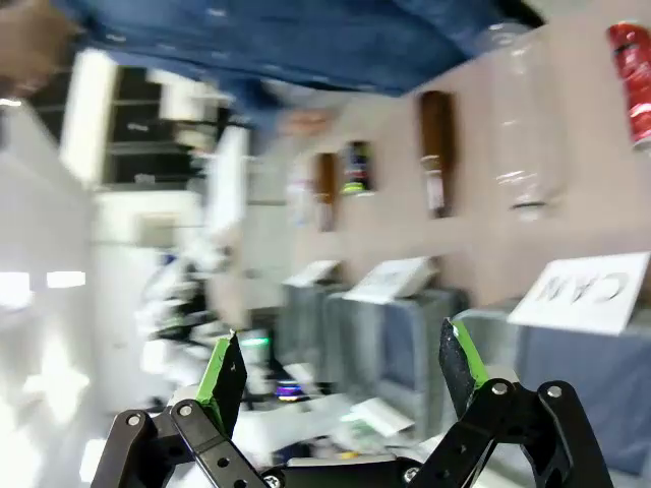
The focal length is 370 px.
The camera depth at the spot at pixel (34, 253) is 2.58 metres.
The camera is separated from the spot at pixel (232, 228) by 2.04 metres.
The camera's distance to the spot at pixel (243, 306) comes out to 2.00 metres.
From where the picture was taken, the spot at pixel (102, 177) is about 4.66 metres away.
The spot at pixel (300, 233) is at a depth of 1.12 metres.
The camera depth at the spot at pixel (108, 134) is 4.63 metres.
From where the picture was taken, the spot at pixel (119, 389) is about 4.63 metres away.
